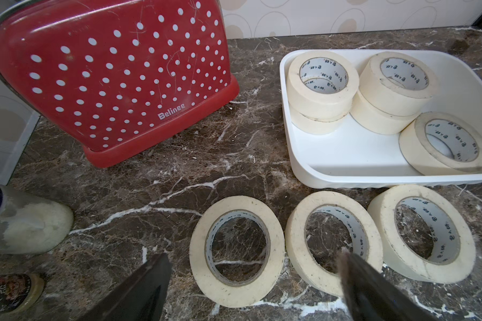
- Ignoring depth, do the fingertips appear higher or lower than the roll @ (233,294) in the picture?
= Higher
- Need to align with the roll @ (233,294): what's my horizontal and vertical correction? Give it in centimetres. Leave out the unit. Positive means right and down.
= [-2.4, 12.4]
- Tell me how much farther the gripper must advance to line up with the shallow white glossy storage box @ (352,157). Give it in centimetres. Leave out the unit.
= 22.5
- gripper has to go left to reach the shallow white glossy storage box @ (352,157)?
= No
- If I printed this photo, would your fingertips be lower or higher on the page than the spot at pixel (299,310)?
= Higher
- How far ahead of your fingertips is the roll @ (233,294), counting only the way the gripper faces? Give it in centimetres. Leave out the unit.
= 5.2
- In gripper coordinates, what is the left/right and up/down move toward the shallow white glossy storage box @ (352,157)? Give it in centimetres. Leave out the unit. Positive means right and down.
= [17.3, 5.2]
